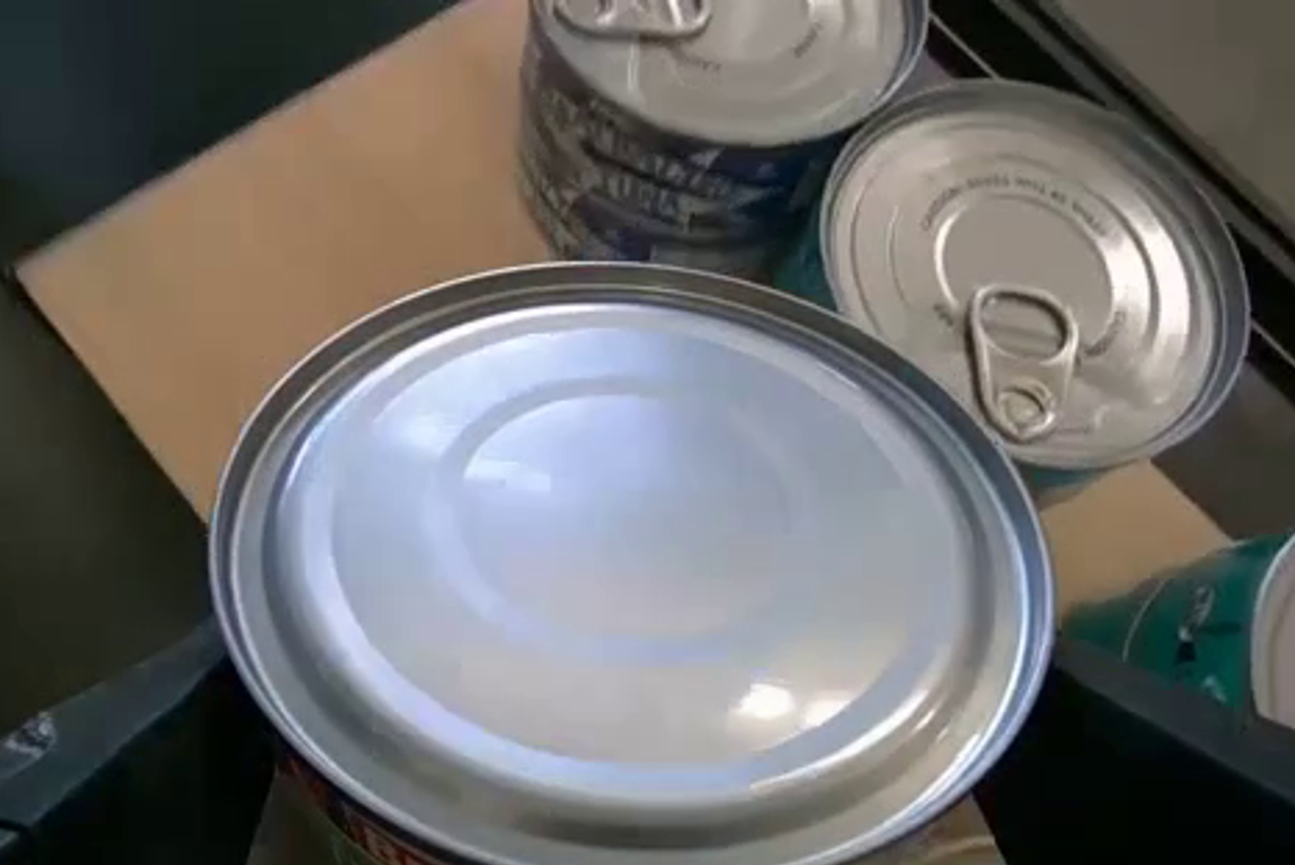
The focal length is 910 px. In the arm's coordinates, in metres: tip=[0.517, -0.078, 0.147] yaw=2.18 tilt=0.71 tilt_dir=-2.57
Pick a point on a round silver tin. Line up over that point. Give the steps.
Round silver tin: at (629, 568)
Spot straight below the gripper: (632, 654)
Gap right in the picture: about -0.003 m
Gap up in the picture: about 0.005 m
Picture right, in the arm's axes = (cos(yaw), sin(yaw)) = (cos(2.18), sin(2.18)) = (-0.572, 0.820)
Picture up, in the arm's axes = (-sin(yaw), cos(yaw)) = (-0.820, -0.572)
Move = gap right * picture right + gap up * picture up = -0.003 * (-0.572, 0.820) + 0.005 * (-0.820, -0.572) = (-0.002, -0.005) m
Goal = tip + move = (0.517, -0.078) + (-0.002, -0.005) = (0.515, -0.083) m
Distance to move = sqrt((-0.002)^2 + (-0.005)^2) = 0.005 m
Lined up to begin with (within 0.02 m)? 0.005 < 0.02, so yes
